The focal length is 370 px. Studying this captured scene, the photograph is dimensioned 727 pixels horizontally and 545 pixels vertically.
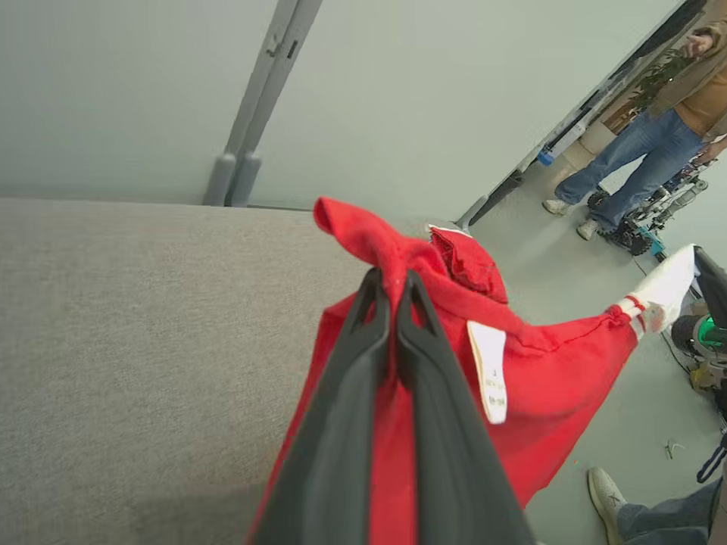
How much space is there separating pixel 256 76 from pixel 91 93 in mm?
252

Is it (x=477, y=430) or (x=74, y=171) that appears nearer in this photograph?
(x=477, y=430)

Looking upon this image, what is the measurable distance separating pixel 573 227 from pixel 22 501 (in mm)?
3187

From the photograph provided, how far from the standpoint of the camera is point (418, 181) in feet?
3.650

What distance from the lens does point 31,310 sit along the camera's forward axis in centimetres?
30.5

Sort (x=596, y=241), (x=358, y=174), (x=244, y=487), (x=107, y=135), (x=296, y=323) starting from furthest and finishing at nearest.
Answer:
(x=596, y=241), (x=358, y=174), (x=107, y=135), (x=296, y=323), (x=244, y=487)

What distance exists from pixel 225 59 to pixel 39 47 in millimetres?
242

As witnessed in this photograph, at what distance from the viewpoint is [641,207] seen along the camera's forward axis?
2.729 metres

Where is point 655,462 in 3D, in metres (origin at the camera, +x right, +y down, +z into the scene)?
(1.172, 0.766, 1.402)

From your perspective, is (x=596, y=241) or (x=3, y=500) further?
(x=596, y=241)

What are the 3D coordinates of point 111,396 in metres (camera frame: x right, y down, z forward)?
(-0.200, 0.099, 0.299)

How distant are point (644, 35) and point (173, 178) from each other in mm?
1343

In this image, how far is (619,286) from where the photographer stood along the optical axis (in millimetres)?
2514

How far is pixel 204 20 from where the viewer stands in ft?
1.743

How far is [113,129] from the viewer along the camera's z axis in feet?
1.968

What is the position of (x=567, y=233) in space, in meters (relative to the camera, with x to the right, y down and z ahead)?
(1.499, -0.286, 2.618)

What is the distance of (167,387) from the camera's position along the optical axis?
1.058ft

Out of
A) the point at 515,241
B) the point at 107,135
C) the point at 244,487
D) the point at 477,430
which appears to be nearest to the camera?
the point at 477,430

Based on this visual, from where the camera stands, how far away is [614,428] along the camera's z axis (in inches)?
55.28

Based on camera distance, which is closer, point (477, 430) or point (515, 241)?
point (477, 430)

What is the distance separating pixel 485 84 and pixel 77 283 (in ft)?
3.087

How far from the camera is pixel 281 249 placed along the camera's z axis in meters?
0.493

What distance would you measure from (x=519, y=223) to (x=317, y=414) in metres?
2.451
